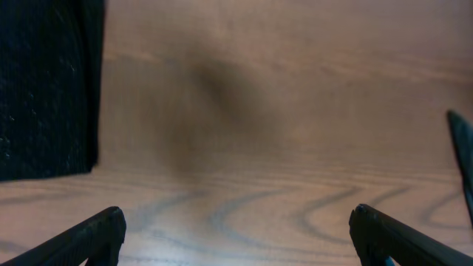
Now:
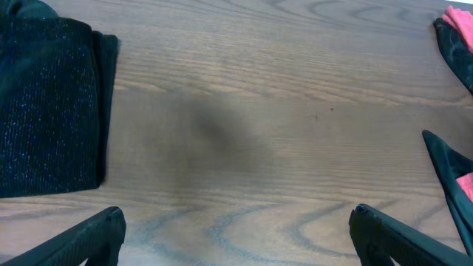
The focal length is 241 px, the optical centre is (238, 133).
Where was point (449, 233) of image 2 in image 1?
[461, 223]
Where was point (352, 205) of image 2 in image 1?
[363, 192]
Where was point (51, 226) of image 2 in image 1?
[43, 212]
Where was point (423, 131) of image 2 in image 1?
[448, 112]
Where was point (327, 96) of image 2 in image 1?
[344, 69]
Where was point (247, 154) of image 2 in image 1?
[252, 135]
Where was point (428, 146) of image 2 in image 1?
[452, 129]
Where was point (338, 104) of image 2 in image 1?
[355, 79]
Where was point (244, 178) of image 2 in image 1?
[249, 162]
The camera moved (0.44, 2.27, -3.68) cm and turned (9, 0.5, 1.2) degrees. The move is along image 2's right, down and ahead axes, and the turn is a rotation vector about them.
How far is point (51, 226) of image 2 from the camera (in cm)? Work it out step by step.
Match in image 1: (43, 212)
Lens distortion: small
Corrected for the turn = (43, 212) rotated by (-9, -0.5, -1.2) degrees = (28, 262)
Disparity in y = 262 - 226 = 36 px
Pixels from centre = 262 - 133 = 129 px
Depth = (focal length · move down - pixels from centre · move ahead) / disparity = (241 · 2.27 - 129 · (-3.68)) / 36 = (547.07 - (-474.72)) / 36 = 1021.79 / 36 = 28.4 cm
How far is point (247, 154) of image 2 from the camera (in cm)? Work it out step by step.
Match in image 1: (252, 135)
Lens distortion: small
Corrected for the turn = (252, 135) rotated by (-9, -0.5, -1.2) degrees = (251, 173)
Disparity in y = 173 - 154 = 19 px
Pixels from centre = 173 - 133 = 40 px
Depth = (focal length · move down - pixels from centre · move ahead) / disparity = (241 · 2.27 - 40 · (-3.68)) / 19 = (547.07 - (-147.2)) / 19 = 694.27 / 19 = 36.5 cm
